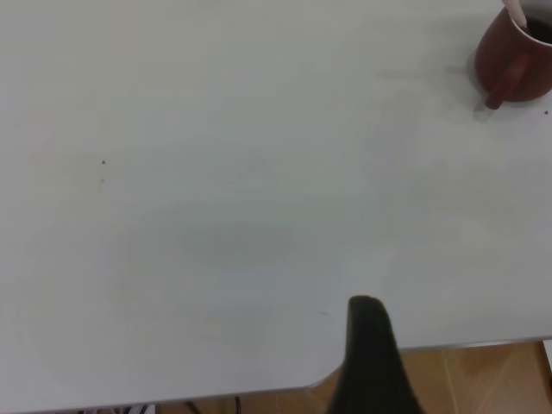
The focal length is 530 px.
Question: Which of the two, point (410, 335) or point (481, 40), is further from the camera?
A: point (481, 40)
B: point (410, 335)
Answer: A

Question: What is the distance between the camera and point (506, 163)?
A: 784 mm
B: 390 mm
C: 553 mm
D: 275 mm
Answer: C

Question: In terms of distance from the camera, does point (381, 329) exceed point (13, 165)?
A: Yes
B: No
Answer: B

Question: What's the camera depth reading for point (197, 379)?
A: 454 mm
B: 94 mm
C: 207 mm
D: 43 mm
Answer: A

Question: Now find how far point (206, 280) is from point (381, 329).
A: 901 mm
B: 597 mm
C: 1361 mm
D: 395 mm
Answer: D

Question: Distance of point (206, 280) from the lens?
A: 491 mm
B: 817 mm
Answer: A

